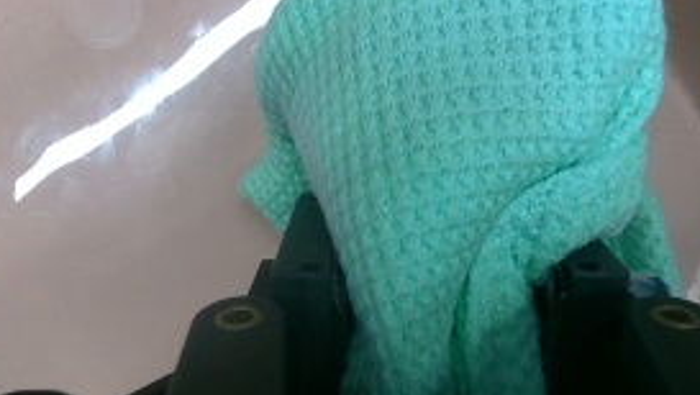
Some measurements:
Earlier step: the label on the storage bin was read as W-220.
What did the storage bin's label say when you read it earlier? It said W-220.
I'm trying to figure out if pixel column 124, row 129 or the mint-green waffle-weave cloth at pixel column 470, row 111 is closer to the camera. Which? the mint-green waffle-weave cloth at pixel column 470, row 111
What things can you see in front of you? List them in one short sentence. I can see a green textured cloth, my black gripper fingers and a smooth, shiny surface.
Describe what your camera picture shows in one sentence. A green textured cloth is gathered between my two dark gripper fingers, above a pale brownish surface with a bright streak of reflected light.
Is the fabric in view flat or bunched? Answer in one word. Bunched
Give the depth of pixel column 132, row 242 relative to the camera. 11.9 cm
